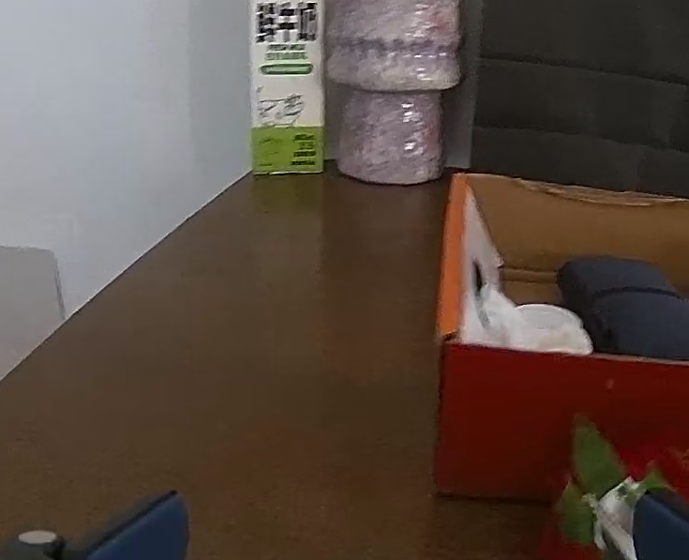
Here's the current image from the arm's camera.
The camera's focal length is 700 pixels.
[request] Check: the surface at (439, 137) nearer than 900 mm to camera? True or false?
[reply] True.
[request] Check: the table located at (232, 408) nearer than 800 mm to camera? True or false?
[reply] True.
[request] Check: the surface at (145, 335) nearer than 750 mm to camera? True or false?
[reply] True.
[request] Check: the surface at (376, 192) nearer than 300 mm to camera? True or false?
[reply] False.
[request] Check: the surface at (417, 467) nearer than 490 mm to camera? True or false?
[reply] True.
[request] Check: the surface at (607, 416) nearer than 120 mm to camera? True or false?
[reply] False.
